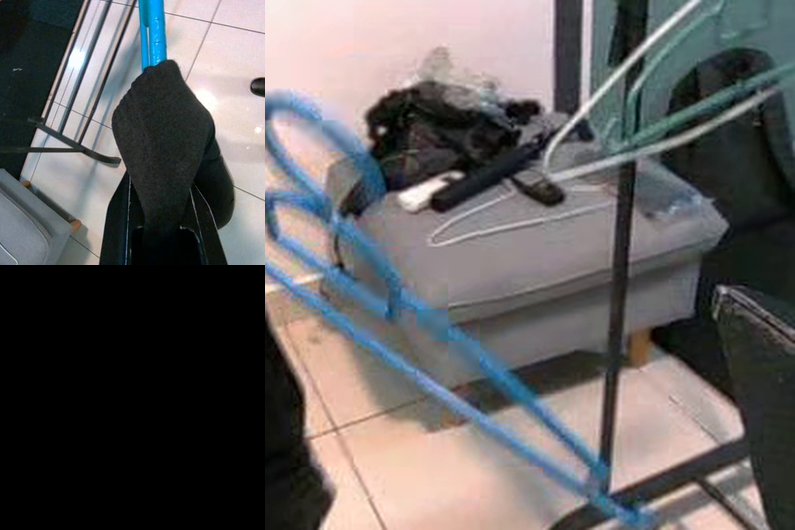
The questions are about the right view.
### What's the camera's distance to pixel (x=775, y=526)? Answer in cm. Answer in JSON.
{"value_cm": 10.2}

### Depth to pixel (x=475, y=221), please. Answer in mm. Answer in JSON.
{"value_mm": 1163}

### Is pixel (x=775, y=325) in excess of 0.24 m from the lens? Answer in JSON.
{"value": false}

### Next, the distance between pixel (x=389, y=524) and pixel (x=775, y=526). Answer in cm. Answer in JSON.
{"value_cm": 109.2}

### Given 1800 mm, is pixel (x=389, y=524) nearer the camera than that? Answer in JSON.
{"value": true}

